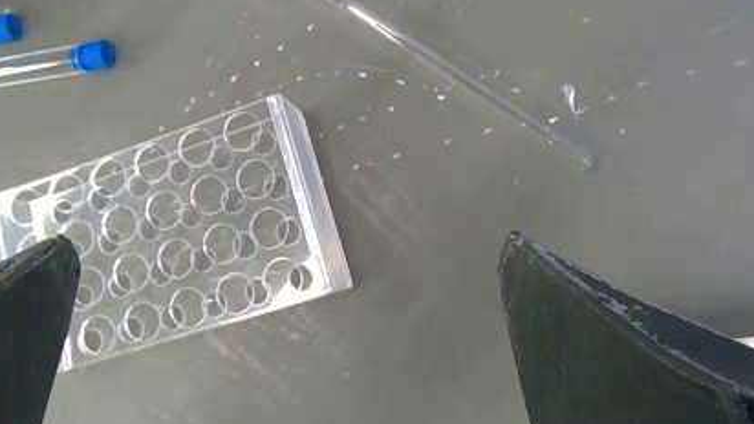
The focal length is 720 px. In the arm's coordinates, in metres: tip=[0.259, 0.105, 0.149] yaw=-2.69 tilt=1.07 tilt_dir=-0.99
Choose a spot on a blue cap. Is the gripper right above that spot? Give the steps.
Blue cap: at (92, 55)
Going straight down, the gripper lands at: (368, 277)
Offset right in the picture ~ -0.117 m
Offset up in the picture ~ 0.095 m
Picture right, in the arm's axes = (cos(yaw), sin(yaw)) = (cos(-2.69), sin(-2.69)) = (-0.900, -0.436)
Picture up, in the arm's axes = (-sin(yaw), cos(yaw)) = (0.436, -0.900)
Move = offset right * picture right + offset up * picture up = -0.117 * (-0.900, -0.436) + 0.095 * (0.436, -0.900) = (0.147, -0.034) m
Goal = tip + move = (0.259, 0.105) + (0.147, -0.034) = (0.406, 0.071) m
Length of the move = sqrt(0.147**2 + (-0.034)**2) = 0.151 m
Lined up (within 0.02 m)? 0.151 >= 0.02, so no
